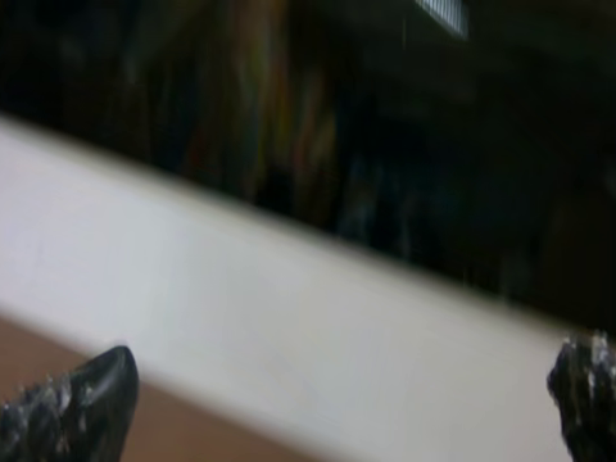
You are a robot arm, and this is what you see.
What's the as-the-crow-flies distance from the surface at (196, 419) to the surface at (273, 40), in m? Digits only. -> 0.731
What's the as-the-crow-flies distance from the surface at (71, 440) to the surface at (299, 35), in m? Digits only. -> 0.834
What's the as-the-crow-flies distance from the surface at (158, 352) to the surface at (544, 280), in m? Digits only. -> 0.766
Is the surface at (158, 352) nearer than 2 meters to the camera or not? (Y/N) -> Y
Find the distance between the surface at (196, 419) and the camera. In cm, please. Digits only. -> 77.9
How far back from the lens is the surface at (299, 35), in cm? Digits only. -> 80.0
